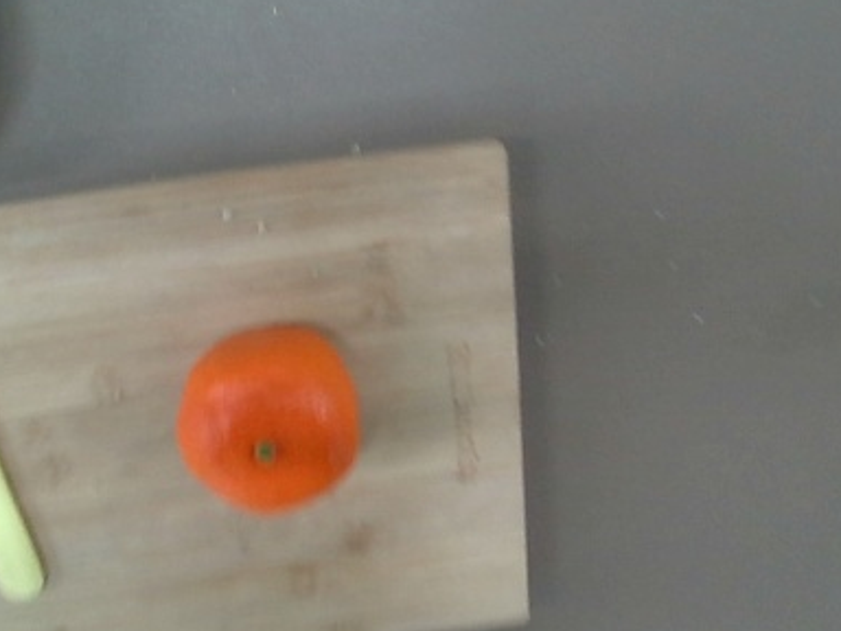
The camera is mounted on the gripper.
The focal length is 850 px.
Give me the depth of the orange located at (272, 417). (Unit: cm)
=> About 31.7 cm.
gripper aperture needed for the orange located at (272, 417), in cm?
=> About 6.9 cm.
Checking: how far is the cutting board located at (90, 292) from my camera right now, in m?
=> About 0.350 m.
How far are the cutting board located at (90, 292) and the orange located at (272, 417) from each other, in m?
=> About 0.098 m.
